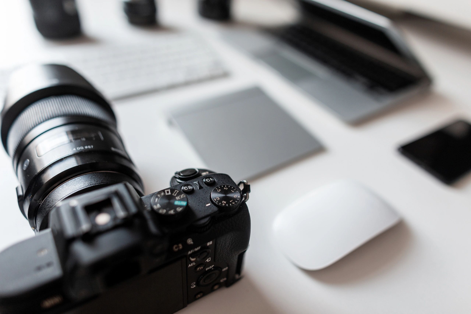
the spot at pixel (364, 93) distance from lens	48.5 centimeters.
estimated depth of the white computer mouse	33.1 centimeters.
depth of the laptop keyboard @ (345, 59)	53.6 centimeters.
